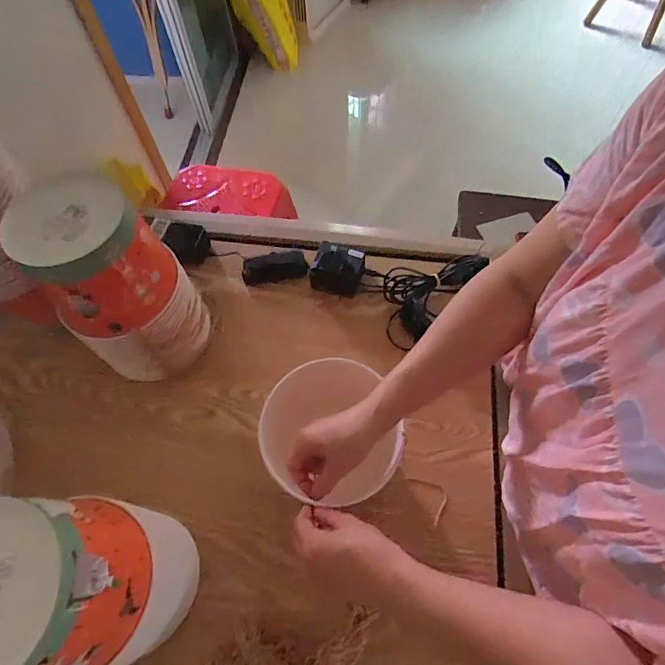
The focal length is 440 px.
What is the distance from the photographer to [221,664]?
1.671 feet

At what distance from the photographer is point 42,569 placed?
328mm

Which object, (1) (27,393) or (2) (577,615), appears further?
(1) (27,393)

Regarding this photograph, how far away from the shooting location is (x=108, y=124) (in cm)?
145.8

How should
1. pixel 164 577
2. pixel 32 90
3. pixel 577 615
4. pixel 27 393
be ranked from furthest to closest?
pixel 32 90 > pixel 27 393 > pixel 164 577 > pixel 577 615

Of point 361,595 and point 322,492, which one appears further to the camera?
point 361,595

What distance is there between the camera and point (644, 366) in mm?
280

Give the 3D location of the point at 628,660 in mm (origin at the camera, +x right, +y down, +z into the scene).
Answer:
(206, 227, 319)

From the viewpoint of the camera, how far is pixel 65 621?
32.4cm

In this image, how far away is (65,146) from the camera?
57.28 inches

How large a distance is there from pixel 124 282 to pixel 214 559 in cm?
36.2

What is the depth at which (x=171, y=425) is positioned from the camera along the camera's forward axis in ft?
2.165

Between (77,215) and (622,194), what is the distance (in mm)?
513

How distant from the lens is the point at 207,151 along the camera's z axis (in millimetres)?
2085

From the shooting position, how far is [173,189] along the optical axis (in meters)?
1.155

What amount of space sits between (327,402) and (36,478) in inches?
16.31

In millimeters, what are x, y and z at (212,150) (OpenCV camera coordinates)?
(-580, -881, 2097)

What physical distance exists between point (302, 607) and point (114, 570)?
0.844ft

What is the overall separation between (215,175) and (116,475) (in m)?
0.764

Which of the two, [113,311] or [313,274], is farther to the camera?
[313,274]

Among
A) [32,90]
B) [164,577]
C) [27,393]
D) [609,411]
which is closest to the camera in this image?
[609,411]

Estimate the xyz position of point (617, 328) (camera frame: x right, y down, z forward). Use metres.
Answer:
(0.192, -0.003, 0.299)

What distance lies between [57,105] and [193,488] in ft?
4.319
